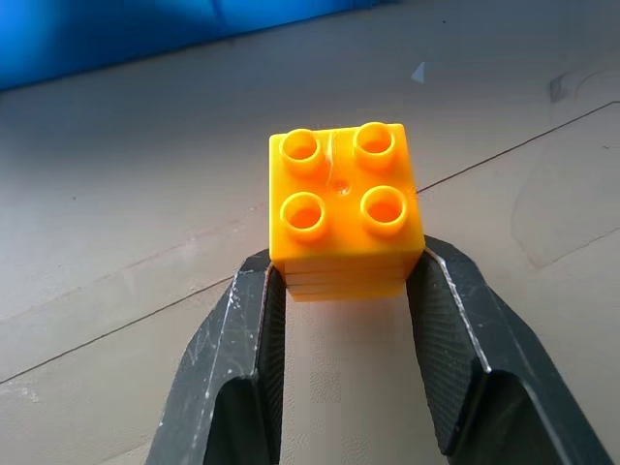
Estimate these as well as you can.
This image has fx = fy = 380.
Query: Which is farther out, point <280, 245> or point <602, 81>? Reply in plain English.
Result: Comparing point <602, 81> and point <280, 245>, the more distant object is point <602, 81>.
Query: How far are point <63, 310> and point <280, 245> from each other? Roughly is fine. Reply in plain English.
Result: The real-world distance between point <63, 310> and point <280, 245> is approximately 9 cm.
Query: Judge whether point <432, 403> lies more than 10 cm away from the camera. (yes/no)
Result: no
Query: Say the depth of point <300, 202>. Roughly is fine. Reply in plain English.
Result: The picture puts point <300, 202> at a depth of 8 cm.
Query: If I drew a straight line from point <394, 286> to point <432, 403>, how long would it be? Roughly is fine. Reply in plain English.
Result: A string stretched from point <394, 286> to point <432, 403> would measure 3 cm.
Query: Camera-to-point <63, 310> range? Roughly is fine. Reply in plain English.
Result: The camera depth at point <63, 310> is 13 cm.
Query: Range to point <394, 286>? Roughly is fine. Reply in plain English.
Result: The camera sees point <394, 286> at a depth of 10 cm.
